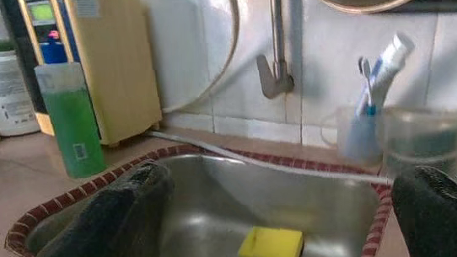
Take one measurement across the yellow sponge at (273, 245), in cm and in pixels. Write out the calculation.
True size ~ 9.5 cm
Edge pixels: (245, 238), (300, 253)
Size in the image = sqrt((300 - 245)**2 + (253 - 238)**2) = 57 px
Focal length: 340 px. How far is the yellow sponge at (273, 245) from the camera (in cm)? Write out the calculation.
Distance = focal length * true size / size in the image = 340 * 9.5 / 57 = 56.7 cm
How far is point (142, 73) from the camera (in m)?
0.65
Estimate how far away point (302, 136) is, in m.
0.60
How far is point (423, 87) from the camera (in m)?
0.48
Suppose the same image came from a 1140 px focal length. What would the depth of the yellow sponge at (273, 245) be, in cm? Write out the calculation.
Distance = focal length * true size / size in the image = 1140 * 9.5 / 57 = 190.0 cm
